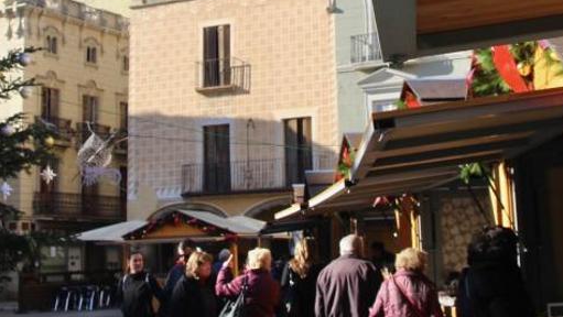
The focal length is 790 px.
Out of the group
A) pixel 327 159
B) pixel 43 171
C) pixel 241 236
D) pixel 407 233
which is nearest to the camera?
pixel 407 233

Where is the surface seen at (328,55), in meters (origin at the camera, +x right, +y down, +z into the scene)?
(1.57, -3.38, 26.20)

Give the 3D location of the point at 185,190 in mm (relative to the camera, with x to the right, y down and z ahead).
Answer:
(-3325, 1138, 27868)

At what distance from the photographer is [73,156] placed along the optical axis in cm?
3794

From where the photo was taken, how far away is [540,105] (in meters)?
4.24

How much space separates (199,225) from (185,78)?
42.2 feet

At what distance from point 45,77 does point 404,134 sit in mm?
33695

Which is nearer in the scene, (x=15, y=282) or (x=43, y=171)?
(x=43, y=171)

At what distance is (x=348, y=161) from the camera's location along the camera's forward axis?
9895mm

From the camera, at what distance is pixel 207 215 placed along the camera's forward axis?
16.7 metres

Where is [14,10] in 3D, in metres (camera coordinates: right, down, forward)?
(-11.46, -6.37, 35.14)

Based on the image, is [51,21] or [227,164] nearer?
[227,164]

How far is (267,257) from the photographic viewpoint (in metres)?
7.35

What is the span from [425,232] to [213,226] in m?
7.58

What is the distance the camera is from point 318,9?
86.5ft

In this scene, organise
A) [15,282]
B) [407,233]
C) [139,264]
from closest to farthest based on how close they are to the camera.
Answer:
[139,264] → [407,233] → [15,282]

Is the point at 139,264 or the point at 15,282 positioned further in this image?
the point at 15,282

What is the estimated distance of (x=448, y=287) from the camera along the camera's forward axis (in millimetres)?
7463

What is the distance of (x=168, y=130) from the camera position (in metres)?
28.1

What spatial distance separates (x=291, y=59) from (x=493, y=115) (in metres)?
22.7

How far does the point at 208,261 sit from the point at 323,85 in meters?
19.0

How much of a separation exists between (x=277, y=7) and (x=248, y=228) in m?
11.7

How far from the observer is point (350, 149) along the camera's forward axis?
33.2ft
